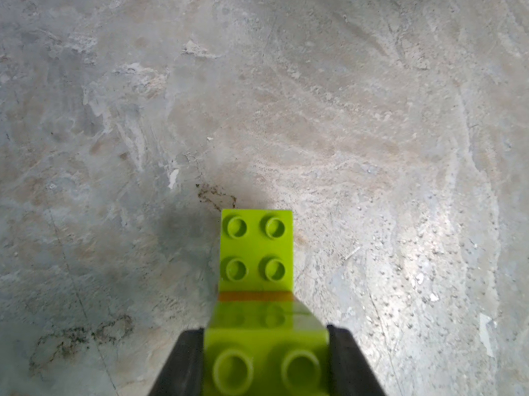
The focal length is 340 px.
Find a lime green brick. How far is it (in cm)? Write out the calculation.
Location: (256, 232)
Opposite edges: (220, 250), (292, 250)
Size in pixels = 292 - 220 = 72 px
Real size ≈ 3.4 cm
Distance = focal length · real size / size in pixels = 340 · 3.4 / 72 = 16.1 cm
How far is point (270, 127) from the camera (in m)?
0.21
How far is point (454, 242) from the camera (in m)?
0.21
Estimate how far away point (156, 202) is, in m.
0.20
